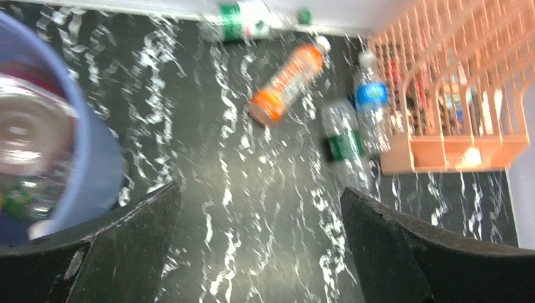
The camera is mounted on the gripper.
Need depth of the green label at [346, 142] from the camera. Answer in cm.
52.7
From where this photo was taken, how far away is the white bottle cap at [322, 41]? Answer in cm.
56.0
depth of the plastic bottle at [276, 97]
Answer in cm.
49.4
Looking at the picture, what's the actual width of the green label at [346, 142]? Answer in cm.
6.0
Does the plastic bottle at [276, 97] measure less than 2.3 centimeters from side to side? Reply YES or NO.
NO
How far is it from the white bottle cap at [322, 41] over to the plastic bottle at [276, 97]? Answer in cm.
17.6
